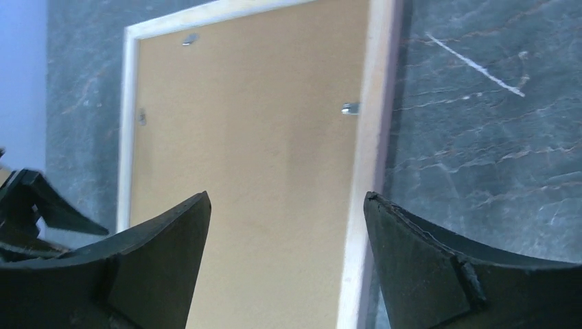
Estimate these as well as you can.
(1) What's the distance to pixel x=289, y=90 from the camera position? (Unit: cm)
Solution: 25.5 cm
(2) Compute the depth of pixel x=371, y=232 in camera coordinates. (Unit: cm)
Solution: 14.0 cm
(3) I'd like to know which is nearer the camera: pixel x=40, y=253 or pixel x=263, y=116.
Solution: pixel x=263, y=116
